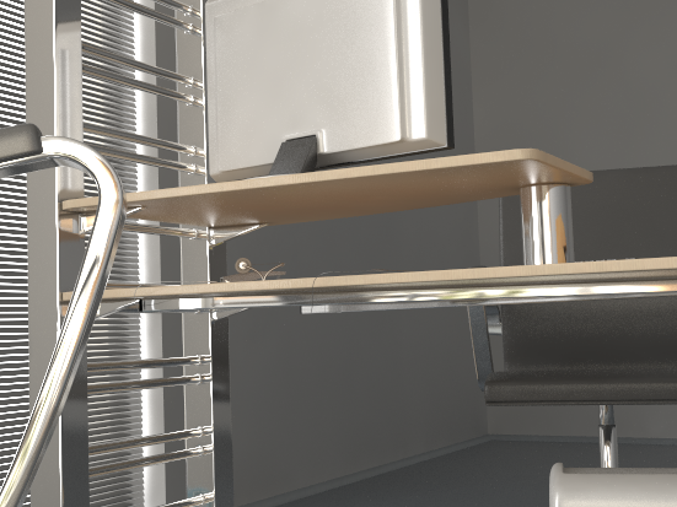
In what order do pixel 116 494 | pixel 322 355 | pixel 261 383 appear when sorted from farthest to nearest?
1. pixel 322 355
2. pixel 261 383
3. pixel 116 494

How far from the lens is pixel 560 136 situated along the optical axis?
242 inches

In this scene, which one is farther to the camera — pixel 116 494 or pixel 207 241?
pixel 116 494

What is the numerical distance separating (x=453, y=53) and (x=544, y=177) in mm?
4615

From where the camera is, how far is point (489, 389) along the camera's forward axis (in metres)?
2.33

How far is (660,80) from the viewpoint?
5.92 meters

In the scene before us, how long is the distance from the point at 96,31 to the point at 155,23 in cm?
24

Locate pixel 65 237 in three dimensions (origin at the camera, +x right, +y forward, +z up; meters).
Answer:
(-0.48, 1.88, 0.03)

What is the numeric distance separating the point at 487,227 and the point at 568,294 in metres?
4.67

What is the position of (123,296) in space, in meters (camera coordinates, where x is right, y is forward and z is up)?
(-0.35, 1.78, -0.07)

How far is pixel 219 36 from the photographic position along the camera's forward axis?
1995 mm

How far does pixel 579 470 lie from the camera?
1.64 meters

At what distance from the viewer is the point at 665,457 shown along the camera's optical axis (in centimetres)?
527

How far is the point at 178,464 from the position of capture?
11.8 ft

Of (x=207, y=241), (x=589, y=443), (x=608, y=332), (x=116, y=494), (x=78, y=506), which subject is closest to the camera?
(x=78, y=506)

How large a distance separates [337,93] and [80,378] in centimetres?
67

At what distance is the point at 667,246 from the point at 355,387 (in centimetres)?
224

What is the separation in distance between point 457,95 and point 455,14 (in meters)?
0.47

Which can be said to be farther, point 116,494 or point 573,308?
point 116,494

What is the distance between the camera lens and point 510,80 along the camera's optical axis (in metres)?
6.30

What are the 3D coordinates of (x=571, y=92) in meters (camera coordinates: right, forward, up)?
(1.29, 6.13, 0.89)

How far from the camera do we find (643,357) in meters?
2.75
